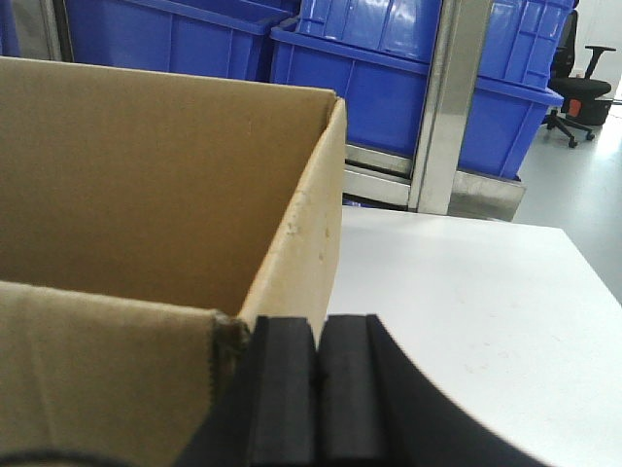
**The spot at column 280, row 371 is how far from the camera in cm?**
Roughly 8.6 cm

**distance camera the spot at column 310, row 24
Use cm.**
Roughly 71.8 cm

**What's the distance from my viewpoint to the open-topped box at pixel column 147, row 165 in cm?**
Roughly 38.2 cm

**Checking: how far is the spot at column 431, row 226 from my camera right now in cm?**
Roughly 73.7 cm

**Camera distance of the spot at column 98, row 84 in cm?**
Roughly 36.0 cm

